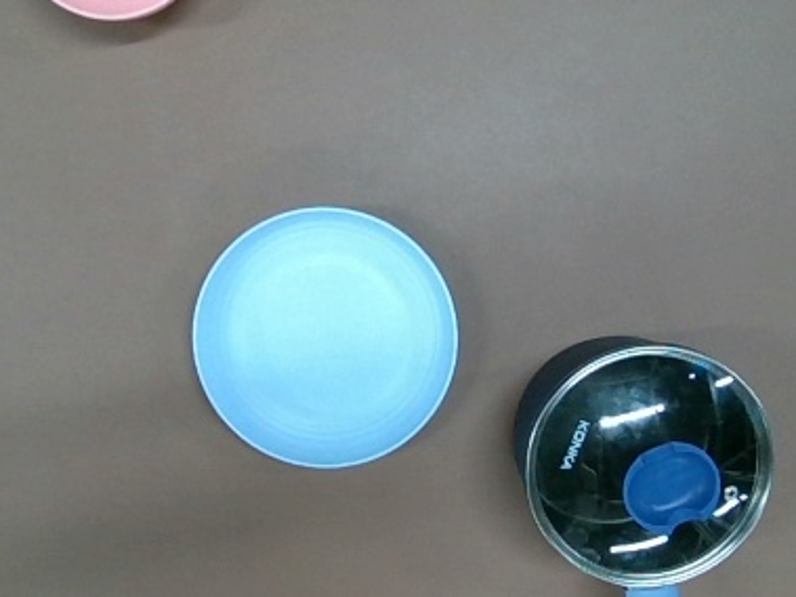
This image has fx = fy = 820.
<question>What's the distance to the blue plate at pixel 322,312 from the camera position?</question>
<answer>about 24.9 in</answer>
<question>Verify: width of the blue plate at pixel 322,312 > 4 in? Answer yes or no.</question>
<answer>yes</answer>
